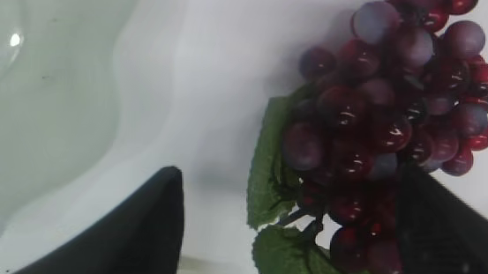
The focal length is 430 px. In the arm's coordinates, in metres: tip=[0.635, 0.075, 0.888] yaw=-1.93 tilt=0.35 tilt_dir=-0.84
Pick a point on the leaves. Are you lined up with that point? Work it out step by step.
Leaves: at (273, 194)
Spot straight below the gripper: (266, 153)
Error right in the image ≈ 0.004 m
Error up in the image ≈ -0.019 m
Image right, in the arm's axes = (cos(yaw), sin(yaw)) = (cos(-1.93), sin(-1.93)) = (-0.352, -0.936)
Image up, in the arm's axes = (-sin(yaw), cos(yaw)) = (0.936, -0.352)
Move = error right · image right + error up · image up = 0.004 · (-0.352, -0.936) + (-0.019) · (0.936, -0.352) = (-0.019, 0.003) m
Target = tip + move = (0.635, 0.075) + (-0.019, 0.003) = (0.616, 0.078) m
Distance to move = √((-0.019)² + 0.003²) = 0.019 m
Lined up (within 0.02 m)? 0.019 < 0.02, so yes
